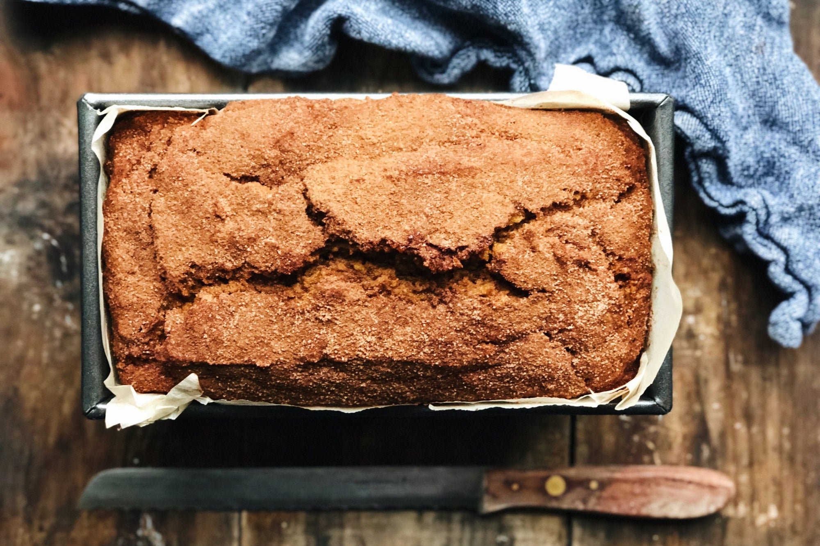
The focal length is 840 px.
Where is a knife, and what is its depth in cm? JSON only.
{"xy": [414, 489], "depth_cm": 41.1}
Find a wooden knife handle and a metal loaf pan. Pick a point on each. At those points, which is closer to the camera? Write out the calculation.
Wooden knife handle: at (611, 489), depth ≈ 41.4 cm
Metal loaf pan: at (89, 326), depth ≈ 34.1 cm
Comparison: 34.1 < 41.4
Closer: metal loaf pan
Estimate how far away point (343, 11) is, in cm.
40.0
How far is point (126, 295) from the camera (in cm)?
33.3
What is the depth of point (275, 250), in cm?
32.5
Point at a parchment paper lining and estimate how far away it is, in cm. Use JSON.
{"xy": [547, 100], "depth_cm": 34.6}
